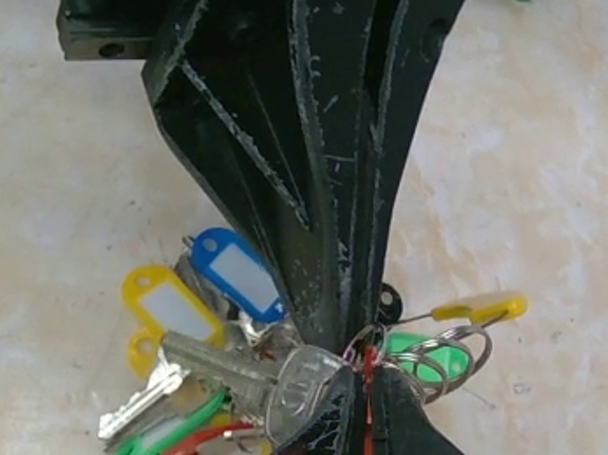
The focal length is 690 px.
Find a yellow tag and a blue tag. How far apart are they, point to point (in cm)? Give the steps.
Yellow tag: pixel (156, 296), depth ≈ 27.2 cm
Blue tag: pixel (223, 258), depth ≈ 27.7 cm
Difference across the image ≈ 3.0 cm
Depth difference = 27.7 − 27.2 = 0.5 cm
Total distance = √(difference across the image² + depth difference²) = √(3.0² + 0.5²) = 3.0 cm
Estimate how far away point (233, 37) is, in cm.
15.2
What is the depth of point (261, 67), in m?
0.156
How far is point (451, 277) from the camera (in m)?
0.340
